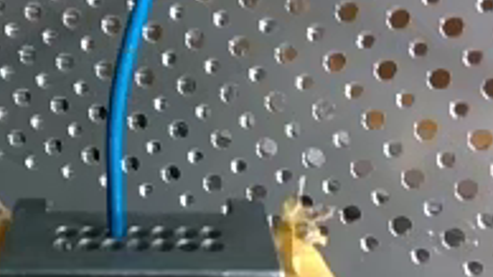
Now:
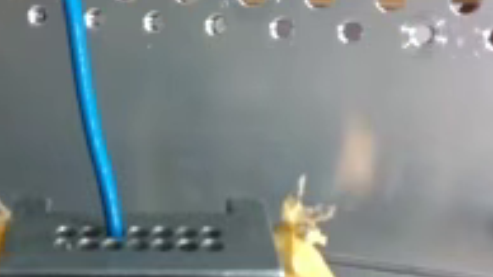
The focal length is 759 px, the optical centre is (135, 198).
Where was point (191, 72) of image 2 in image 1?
out of view
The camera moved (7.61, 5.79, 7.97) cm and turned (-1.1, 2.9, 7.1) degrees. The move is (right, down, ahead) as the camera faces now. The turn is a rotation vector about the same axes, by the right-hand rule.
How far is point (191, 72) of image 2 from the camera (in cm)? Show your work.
Same point in image 1: out of view, so can't triangulate
Depth ~ 24.2 cm
